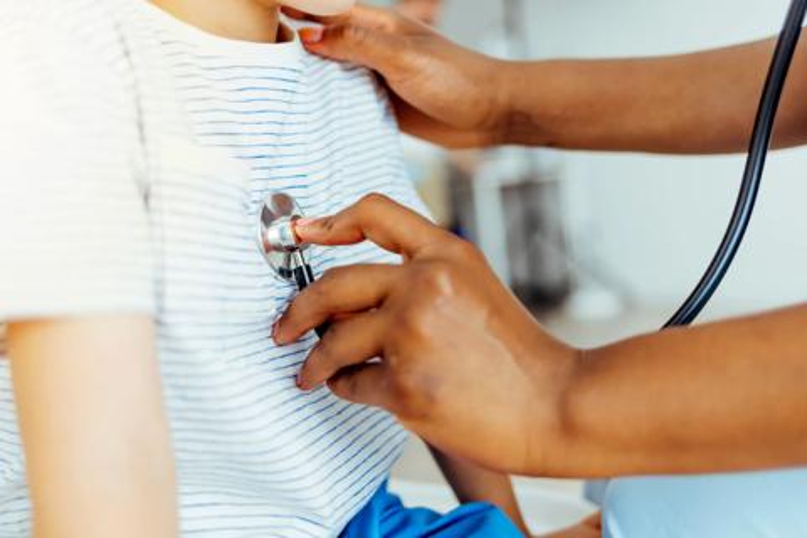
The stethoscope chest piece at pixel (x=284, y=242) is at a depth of 0.708 metres.
